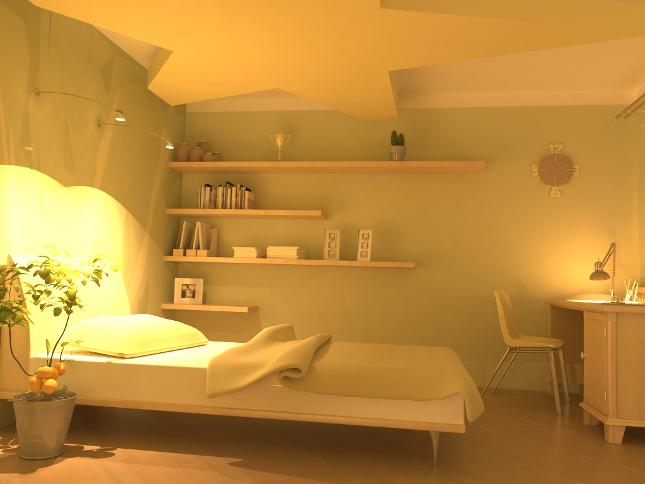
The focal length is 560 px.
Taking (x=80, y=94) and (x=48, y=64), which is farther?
(x=80, y=94)

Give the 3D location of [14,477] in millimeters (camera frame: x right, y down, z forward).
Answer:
(-1201, 919, 2181)

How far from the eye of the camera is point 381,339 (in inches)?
183

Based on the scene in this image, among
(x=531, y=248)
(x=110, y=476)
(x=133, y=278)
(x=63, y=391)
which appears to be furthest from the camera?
(x=531, y=248)

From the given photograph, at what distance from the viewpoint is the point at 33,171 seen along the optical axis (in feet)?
10.1

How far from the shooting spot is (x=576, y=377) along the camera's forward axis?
13.9 feet

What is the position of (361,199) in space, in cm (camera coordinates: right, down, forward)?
(33, -36, 477)

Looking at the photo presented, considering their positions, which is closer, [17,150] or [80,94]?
[17,150]

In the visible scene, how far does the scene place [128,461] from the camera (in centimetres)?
241

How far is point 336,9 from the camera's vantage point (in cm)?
277

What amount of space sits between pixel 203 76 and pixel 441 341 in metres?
2.75

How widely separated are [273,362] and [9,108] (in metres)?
1.89

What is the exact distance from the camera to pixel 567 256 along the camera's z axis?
447 cm

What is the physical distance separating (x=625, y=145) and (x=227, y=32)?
3272 mm

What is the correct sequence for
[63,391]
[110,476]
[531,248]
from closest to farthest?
[110,476], [63,391], [531,248]

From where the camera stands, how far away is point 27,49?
3.01m

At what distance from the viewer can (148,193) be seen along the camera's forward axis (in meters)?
4.41

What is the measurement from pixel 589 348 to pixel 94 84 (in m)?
3.50

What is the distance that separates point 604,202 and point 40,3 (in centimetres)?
411

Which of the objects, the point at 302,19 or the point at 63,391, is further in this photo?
the point at 302,19

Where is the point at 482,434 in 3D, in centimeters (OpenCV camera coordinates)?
(87, 105, 305)

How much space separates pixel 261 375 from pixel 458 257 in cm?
261

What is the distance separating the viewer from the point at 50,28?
3193 millimetres
